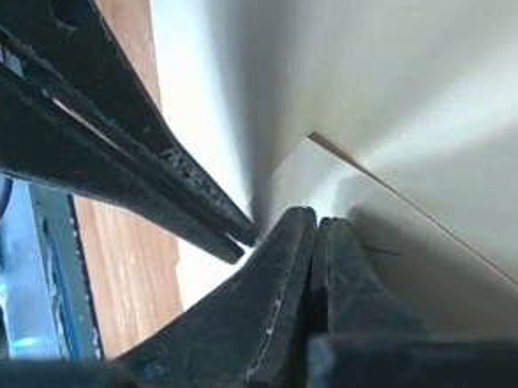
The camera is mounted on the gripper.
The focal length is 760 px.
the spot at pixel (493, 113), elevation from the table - 0 millimeters
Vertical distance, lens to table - 75 millimeters
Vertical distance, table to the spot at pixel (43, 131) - 53 millimeters
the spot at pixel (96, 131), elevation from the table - 42 millimeters
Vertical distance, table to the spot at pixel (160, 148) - 29 millimeters
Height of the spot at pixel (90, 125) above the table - 43 millimeters
